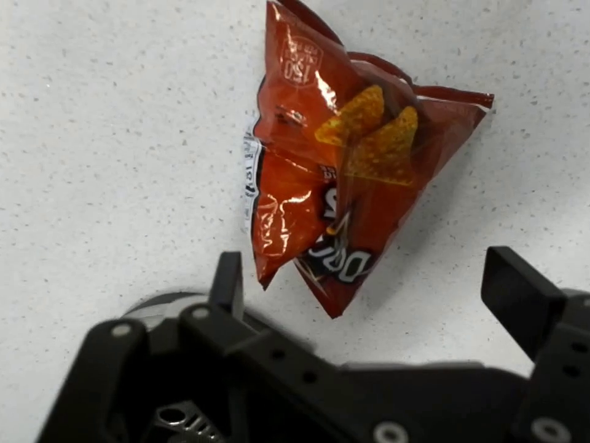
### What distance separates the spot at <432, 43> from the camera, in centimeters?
Maybe 23.0 cm.

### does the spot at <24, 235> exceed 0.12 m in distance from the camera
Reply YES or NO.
YES

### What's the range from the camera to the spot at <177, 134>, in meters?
About 0.252 m from the camera.

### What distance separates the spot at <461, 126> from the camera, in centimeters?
I'd say 23.1 cm.

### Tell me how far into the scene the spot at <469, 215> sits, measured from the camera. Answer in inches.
The camera is 11.5 in from the spot at <469, 215>.

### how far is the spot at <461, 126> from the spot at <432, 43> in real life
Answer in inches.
Around 1.7 in, point to point.

